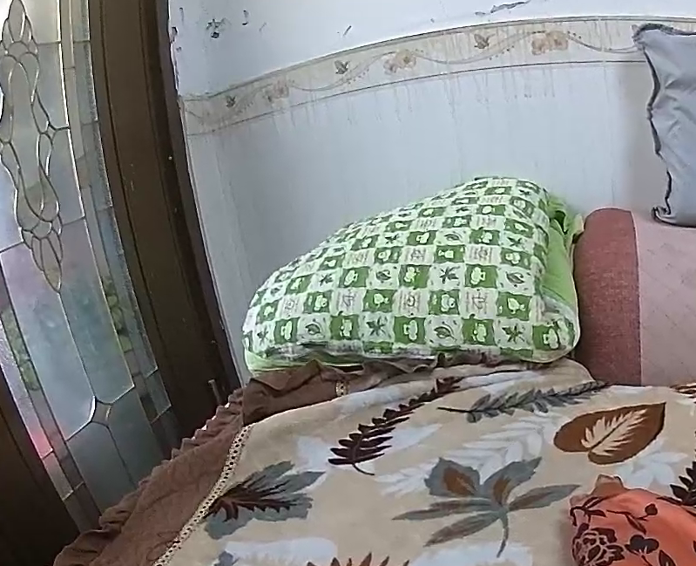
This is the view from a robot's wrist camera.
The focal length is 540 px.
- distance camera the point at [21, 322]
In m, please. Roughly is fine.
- 0.86m
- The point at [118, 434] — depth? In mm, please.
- 1028mm
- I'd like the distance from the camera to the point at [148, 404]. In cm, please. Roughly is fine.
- 111cm
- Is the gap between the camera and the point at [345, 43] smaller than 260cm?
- yes
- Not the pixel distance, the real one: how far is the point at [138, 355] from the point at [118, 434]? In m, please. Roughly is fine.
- 0.17m
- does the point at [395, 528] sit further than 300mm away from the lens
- yes
